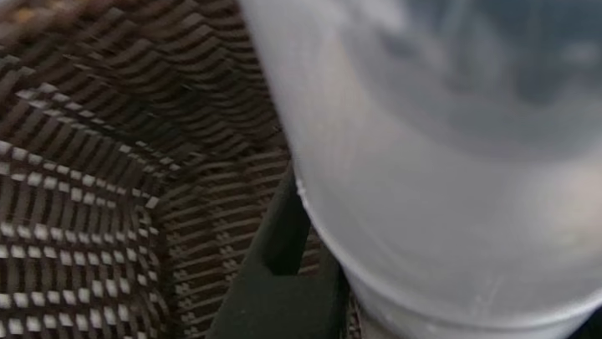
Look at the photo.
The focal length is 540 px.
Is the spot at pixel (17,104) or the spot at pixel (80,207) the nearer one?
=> spot at pixel (17,104)
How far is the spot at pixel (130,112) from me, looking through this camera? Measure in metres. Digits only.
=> 0.202
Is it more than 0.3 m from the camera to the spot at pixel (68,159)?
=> No
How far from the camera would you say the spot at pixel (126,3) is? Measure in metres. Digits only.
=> 0.160
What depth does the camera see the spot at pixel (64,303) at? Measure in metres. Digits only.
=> 0.198
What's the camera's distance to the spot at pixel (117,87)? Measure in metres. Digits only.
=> 0.189
